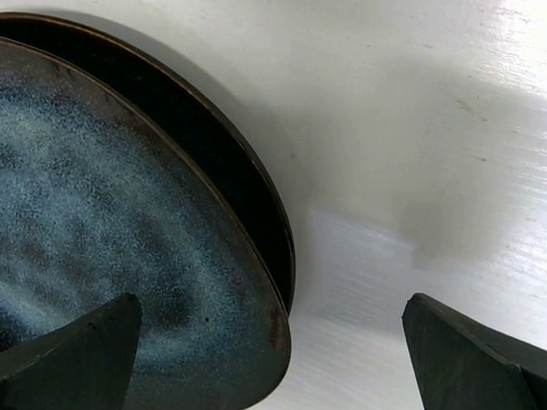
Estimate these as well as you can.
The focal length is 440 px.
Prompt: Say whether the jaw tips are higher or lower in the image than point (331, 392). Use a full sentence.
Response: In the image, the jaw tips appear higher than point (331, 392).

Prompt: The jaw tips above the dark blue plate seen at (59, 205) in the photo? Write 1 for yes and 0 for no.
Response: 0.

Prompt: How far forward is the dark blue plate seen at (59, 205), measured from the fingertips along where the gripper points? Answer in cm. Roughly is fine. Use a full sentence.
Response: Along where the gripper points, the separation between its tips and the dark blue plate seen at (59, 205) is 4 cm.

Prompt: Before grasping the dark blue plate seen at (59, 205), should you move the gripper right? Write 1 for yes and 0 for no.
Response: 0

